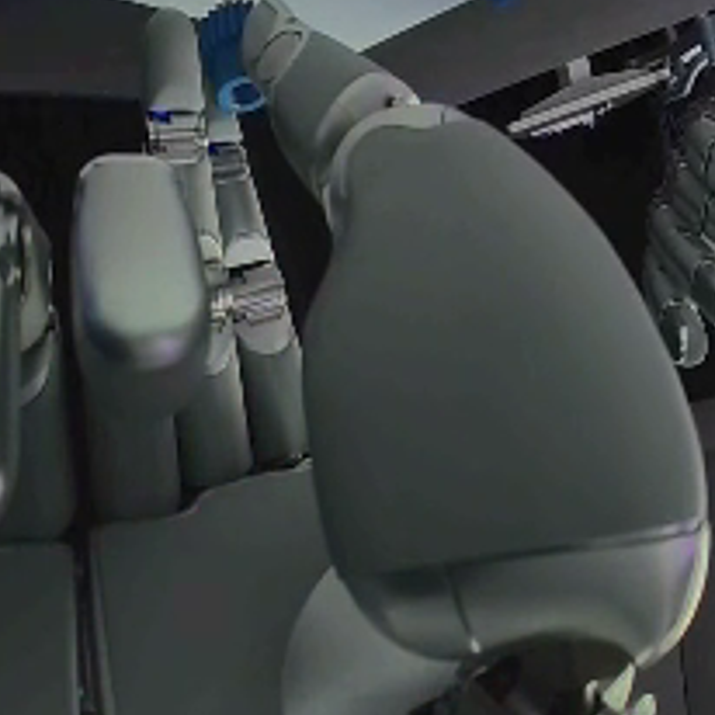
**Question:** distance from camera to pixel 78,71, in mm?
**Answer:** 177 mm

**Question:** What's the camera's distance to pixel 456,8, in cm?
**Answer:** 24.9 cm

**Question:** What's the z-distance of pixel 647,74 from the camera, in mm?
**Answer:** 1173 mm

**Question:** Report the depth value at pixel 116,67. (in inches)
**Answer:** 7.4 in

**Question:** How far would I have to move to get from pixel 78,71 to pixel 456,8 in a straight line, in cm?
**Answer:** 22.1 cm

